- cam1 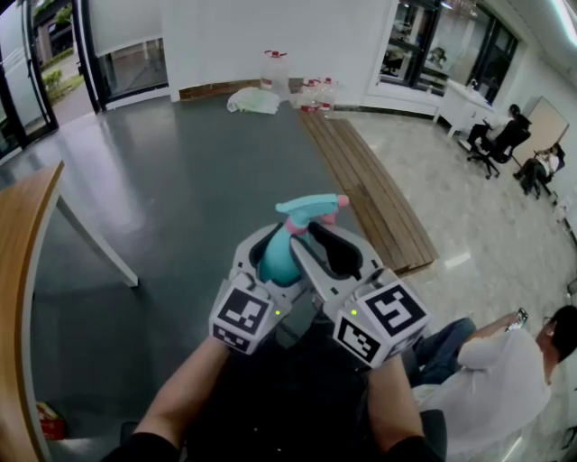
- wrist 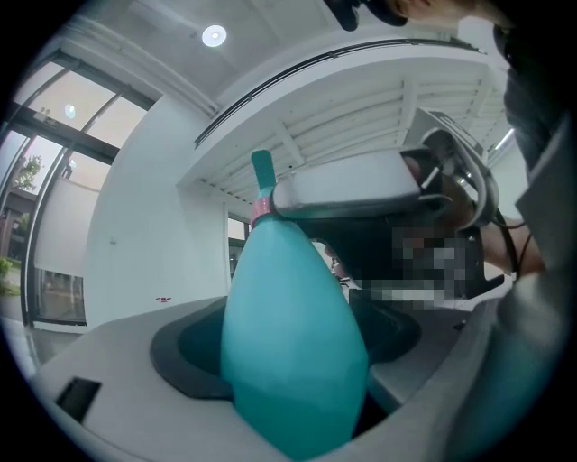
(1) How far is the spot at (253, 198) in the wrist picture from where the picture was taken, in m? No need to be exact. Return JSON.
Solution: {"estimate_m": 3.1}
